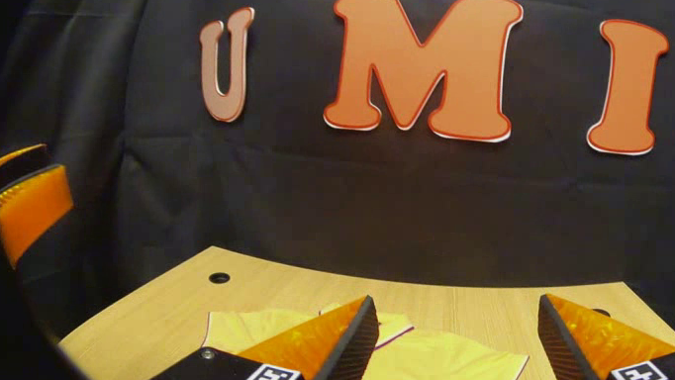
1. At what distance from the camera does pixel (x=472, y=301) appear?
57.0 cm
2. Which of pixel (x=464, y=74) and pixel (x=359, y=224) is the camera farther from?
pixel (x=359, y=224)
3. What's the straight distance from pixel (x=559, y=75) over to pixel (x=464, y=74)?
17.2 cm
